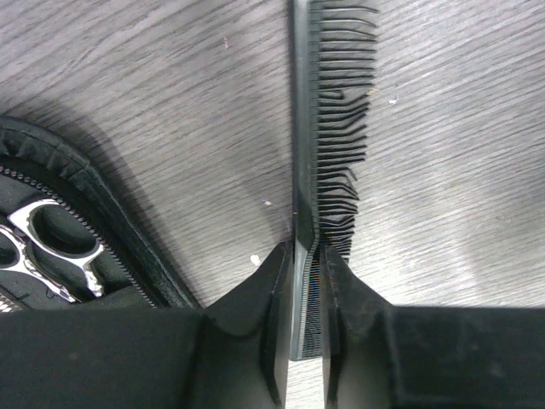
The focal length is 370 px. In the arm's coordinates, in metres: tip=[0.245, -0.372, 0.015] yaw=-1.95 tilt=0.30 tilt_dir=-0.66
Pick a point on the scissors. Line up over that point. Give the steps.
Scissors: pixel (18, 263)
Where the gripper would land: (303, 250)
Error right in the image ~ -0.101 m
Error up in the image ~ 0.008 m (as if seen from straight overhead; perspective puts the point's pixel below the landing spot)
Image right, in the arm's axes = (cos(yaw), sin(yaw)) = (cos(-1.95), sin(-1.95)) = (-0.370, -0.929)
Image up, in the arm's axes = (-sin(yaw), cos(yaw)) = (0.929, -0.370)
Move = error right * image right + error up * image up = -0.101 * (-0.370, -0.929) + 0.008 * (0.929, -0.370) = (0.045, 0.091) m
New position = tip + move = (0.245, -0.372) + (0.045, 0.091) = (0.290, -0.281) m
Distance to move = sqrt(0.045**2 + 0.091**2) = 0.102 m
Already lined up (within 0.02 m)? 0.102 >= 0.02, so no
